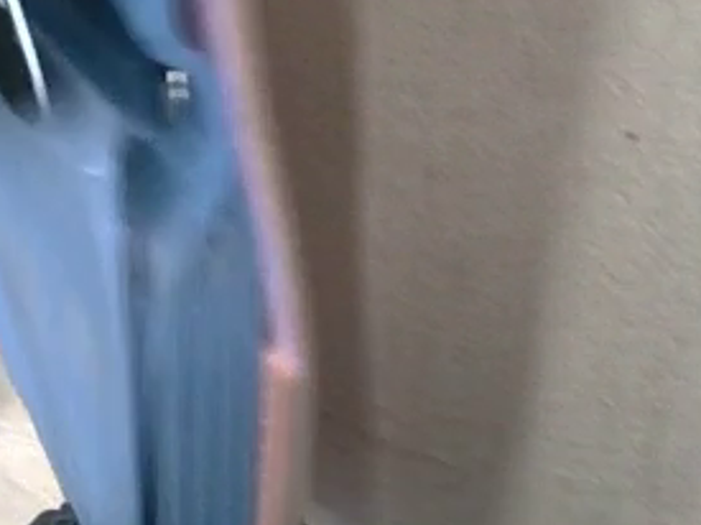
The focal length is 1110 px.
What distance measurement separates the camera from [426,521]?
153 mm

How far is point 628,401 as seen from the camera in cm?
13.8

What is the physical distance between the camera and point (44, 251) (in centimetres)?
11.5

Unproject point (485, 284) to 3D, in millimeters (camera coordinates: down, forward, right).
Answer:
(3, 144, 16)

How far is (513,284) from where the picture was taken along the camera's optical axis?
0.142 meters

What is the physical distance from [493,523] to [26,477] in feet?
0.287

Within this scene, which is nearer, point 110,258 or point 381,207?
point 110,258

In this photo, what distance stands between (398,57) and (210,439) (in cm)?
6.0

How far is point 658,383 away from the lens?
136 millimetres

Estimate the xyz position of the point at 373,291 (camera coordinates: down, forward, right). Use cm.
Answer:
(0.4, 15.2, 0.3)

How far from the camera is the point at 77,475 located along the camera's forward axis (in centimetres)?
12.0

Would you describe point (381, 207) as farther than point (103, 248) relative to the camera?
Yes

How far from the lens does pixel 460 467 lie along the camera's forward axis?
149 mm

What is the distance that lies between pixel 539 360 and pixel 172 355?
53 mm

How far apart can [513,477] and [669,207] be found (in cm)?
4.0

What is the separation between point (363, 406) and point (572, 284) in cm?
3.4

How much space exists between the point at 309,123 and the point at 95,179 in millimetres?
51

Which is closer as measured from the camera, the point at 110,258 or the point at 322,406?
the point at 110,258

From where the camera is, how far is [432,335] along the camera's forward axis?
0.487ft

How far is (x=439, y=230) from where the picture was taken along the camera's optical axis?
146 millimetres

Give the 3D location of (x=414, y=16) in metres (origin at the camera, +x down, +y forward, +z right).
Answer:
(-0.031, 0.144, 0.007)
